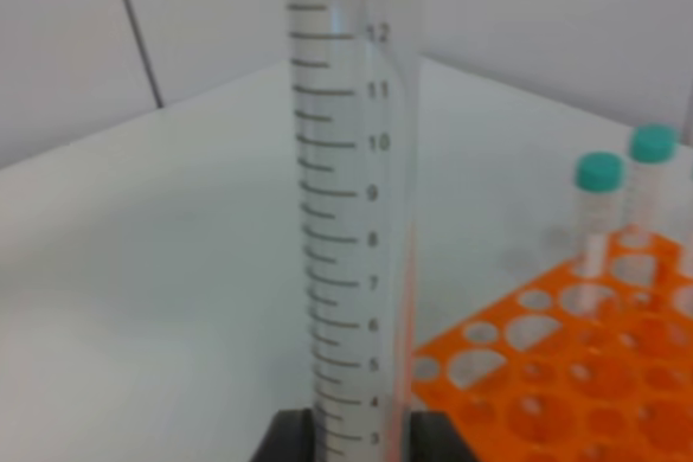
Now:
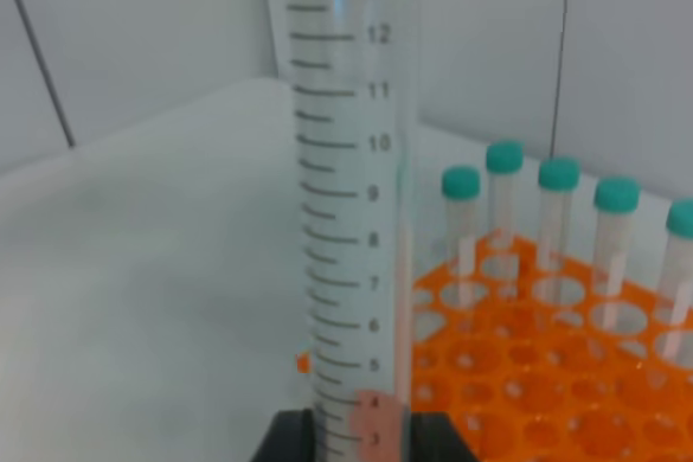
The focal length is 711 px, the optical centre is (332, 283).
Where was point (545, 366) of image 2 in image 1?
[685, 393]
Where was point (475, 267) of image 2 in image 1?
[604, 268]
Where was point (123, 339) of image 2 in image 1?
[207, 314]
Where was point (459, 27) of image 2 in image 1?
out of view
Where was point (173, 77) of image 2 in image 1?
[272, 36]
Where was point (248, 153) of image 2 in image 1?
hidden
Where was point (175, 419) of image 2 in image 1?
[257, 407]
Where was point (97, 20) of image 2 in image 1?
out of view
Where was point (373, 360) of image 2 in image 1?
moved
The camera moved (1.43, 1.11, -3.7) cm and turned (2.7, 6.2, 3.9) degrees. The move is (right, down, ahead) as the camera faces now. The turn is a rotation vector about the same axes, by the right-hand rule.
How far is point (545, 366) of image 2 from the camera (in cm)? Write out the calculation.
Match in image 1: (685, 393)
Lens distortion: small
Without the rotation = (685, 393) rotated by (-2.7, -6.2, -3.9) degrees = (603, 401)
Parallax in x = 603 − 545 = 58 px
Pixels from centre = 603 − 332 = 271 px
Depth = (focal length × move right − pixels from centre × move ahead) ÷ parallax = (711 × 1.43 − 271 × (-3.7)) ÷ 58 = (1016.73 − (-1002.7)) ÷ 58 = 2019.43 ÷ 58 = 34.8 cm
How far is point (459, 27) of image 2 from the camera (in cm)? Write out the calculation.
Match in image 1: out of view, so can't triangulate
Estimated depth ≈ 63.3 cm
